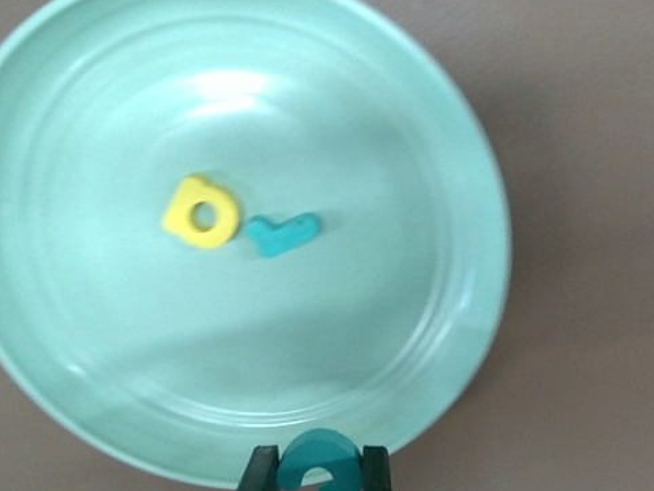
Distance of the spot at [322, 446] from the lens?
146 millimetres

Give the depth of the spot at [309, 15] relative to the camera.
168 millimetres

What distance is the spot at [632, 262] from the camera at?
206 millimetres

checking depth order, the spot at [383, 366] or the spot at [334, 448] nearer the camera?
the spot at [334, 448]

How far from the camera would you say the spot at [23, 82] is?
178 millimetres

